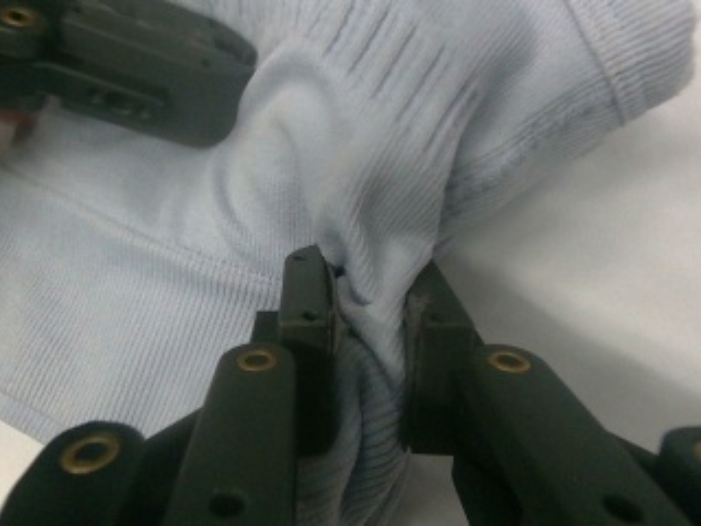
- nearest to cam (pixel (415, 336)|pixel (189, 38)): pixel (415, 336)
- pixel (257, 268) or pixel (575, 90) nearer camera: pixel (575, 90)
- direct distance pixel (345, 272)–pixel (480, 161): 0.033 metres
- distance camera to pixel (345, 272): 0.093 metres
